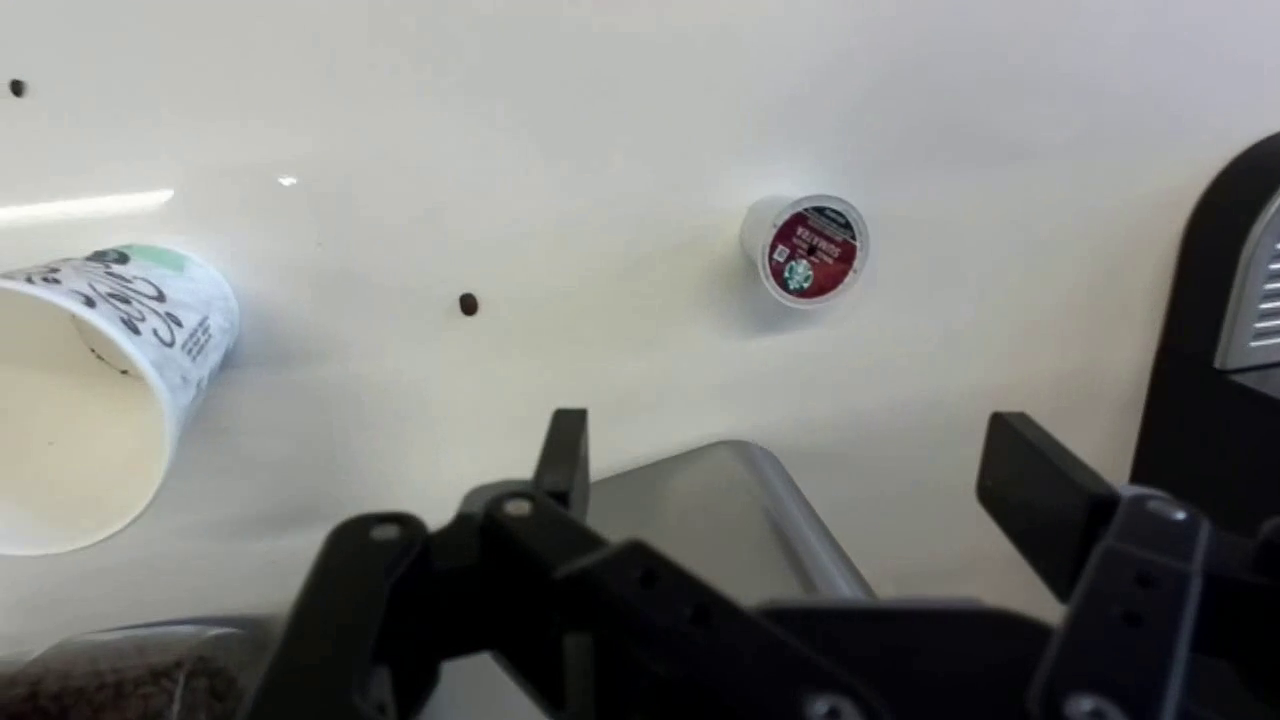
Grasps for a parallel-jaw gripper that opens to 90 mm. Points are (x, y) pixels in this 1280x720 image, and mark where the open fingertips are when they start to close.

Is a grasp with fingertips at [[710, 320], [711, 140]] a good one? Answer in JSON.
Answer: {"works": false, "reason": "slips"}

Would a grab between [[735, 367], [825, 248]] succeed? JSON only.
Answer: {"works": false, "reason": "finger_hits_object"}

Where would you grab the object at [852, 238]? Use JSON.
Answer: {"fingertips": [[748, 302], [831, 169]]}

